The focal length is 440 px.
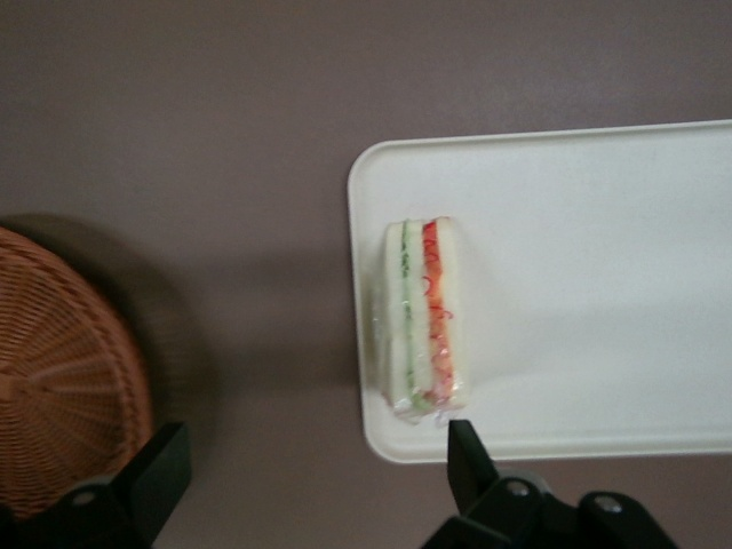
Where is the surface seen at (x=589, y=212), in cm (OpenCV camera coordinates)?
(17.2, -5.3, 34.4)

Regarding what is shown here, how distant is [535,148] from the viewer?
0.34 metres

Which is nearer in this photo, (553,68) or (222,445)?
(553,68)

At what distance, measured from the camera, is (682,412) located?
14.70 inches

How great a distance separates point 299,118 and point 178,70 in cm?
9.9

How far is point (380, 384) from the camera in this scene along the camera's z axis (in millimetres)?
374

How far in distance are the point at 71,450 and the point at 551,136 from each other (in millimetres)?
477

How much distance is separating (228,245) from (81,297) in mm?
110

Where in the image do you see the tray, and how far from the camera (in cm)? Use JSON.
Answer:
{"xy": [595, 286], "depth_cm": 35.6}

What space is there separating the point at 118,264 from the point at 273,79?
19.9cm

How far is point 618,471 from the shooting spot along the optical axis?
38.8cm

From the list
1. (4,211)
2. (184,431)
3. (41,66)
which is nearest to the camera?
(184,431)

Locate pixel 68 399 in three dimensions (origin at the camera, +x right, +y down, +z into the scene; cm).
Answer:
(-25.7, 10.2, 37.6)

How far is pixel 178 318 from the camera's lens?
37.7 centimetres

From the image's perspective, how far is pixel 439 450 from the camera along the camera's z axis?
1.275 feet

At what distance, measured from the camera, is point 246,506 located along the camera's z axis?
1.349 feet

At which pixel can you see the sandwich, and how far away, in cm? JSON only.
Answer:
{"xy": [426, 315], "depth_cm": 29.5}

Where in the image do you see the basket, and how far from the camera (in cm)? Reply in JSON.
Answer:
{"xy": [64, 378], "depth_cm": 37.3}

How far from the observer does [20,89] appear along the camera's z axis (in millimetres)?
345
